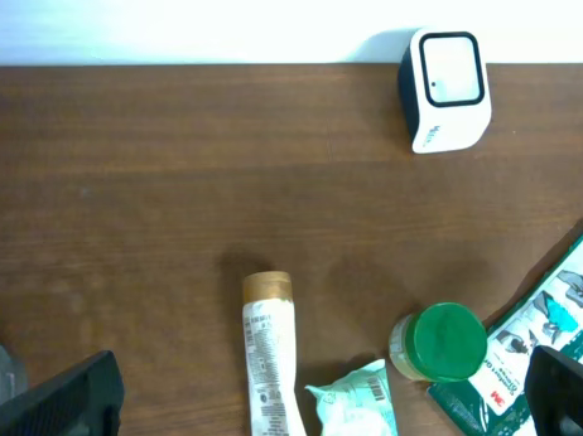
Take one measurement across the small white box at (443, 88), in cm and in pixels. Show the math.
Real size ~ 13.7 cm
Endpoints: (435, 30), (452, 148)
Apparent size = sqrt((452 - 435)**2 + (148 - 30)**2) = 119 px
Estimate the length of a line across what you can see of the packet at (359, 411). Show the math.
Real size ~ 6.6 cm
Endpoints: (319, 419), (391, 405)
Apparent size = sqrt((391 - 319)**2 + (419 - 405)**2) = 73 px
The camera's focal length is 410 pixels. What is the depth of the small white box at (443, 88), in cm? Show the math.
Depth = focal length * real size / apparent size = 410 * 13.7 / 119 = 47.2 cm
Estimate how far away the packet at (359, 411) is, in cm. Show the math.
Depth = focal length * real size / apparent size = 410 * 6.6 / 73 = 37.1 cm
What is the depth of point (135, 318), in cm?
40.3
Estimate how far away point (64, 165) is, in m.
0.448
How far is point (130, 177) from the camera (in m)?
0.454
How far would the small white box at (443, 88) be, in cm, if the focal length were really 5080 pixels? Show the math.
Depth = focal length * real size / apparent size = 5080 * 13.7 / 119 = 584.8 cm
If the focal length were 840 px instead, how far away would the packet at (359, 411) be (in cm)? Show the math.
Depth = focal length * real size / apparent size = 840 * 6.6 / 73 = 75.9 cm
